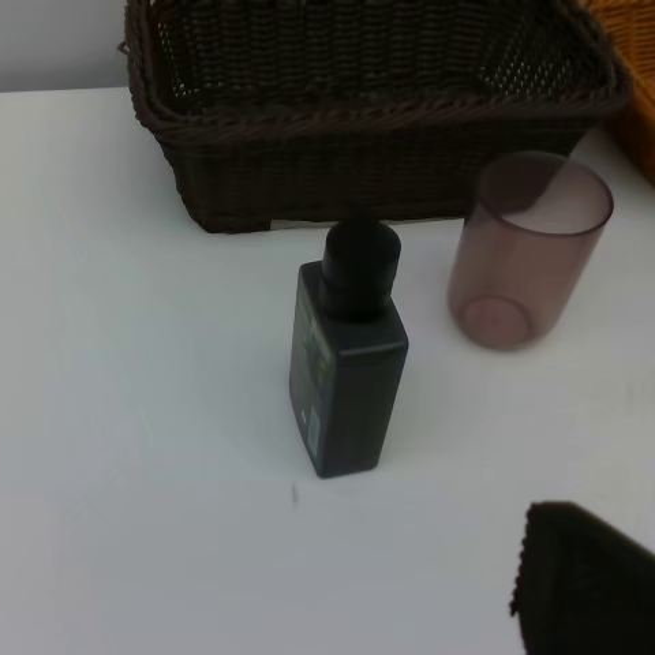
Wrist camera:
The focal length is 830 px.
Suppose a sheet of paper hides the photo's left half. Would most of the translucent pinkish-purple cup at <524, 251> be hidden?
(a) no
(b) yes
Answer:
a
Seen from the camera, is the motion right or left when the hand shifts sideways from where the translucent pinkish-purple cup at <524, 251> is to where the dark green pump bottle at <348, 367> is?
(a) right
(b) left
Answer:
b
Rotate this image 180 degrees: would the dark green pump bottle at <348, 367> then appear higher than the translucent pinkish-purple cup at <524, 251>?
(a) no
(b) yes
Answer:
b
